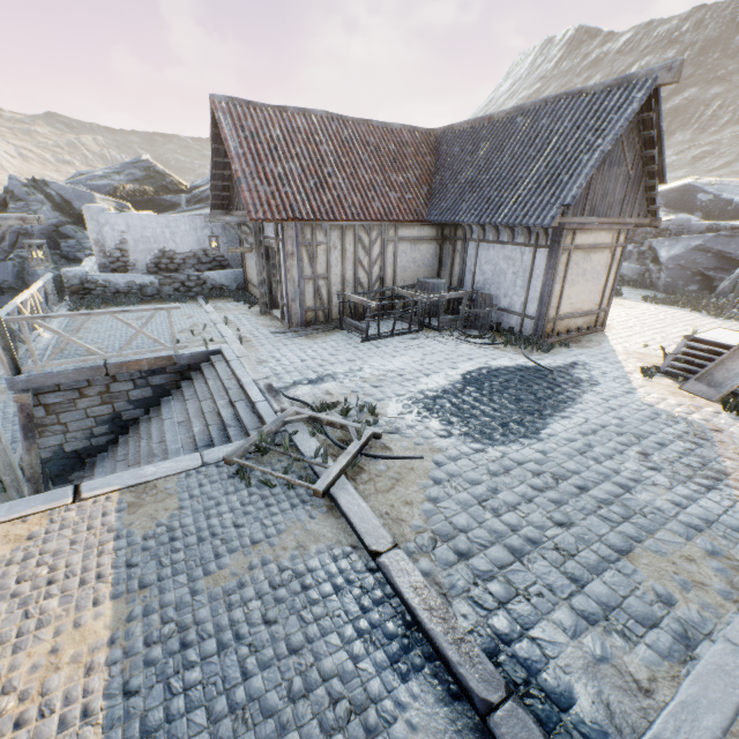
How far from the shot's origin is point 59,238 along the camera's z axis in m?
18.9

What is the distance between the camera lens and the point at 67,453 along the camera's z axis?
8.34m

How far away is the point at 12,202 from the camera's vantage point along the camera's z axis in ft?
62.5

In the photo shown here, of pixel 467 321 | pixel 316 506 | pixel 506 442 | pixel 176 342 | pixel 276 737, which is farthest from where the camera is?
pixel 467 321

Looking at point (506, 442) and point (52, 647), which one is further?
point (506, 442)

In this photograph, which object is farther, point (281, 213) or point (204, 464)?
point (281, 213)

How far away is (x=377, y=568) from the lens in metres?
3.57

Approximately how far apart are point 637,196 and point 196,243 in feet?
47.2

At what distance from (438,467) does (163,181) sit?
30972mm

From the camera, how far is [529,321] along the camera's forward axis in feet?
32.6

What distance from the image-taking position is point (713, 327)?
8.80m

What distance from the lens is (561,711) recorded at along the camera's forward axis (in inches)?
99.8

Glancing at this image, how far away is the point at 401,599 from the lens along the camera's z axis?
325 centimetres

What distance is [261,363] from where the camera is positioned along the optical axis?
27.2 feet

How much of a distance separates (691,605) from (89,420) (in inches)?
414

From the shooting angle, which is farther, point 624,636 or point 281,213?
point 281,213

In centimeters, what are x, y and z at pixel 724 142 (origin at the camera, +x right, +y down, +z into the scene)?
(5453, -3485, 5675)

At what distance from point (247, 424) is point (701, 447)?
277 inches

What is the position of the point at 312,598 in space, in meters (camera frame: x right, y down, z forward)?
(-0.51, 2.03, 3.28)

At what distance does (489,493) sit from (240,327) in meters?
8.64

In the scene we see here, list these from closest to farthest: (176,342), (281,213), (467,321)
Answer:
1. (176,342)
2. (281,213)
3. (467,321)

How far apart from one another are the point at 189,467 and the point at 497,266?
9.25m

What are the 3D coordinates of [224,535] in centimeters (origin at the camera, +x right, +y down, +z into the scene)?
(-153, 175, 391)
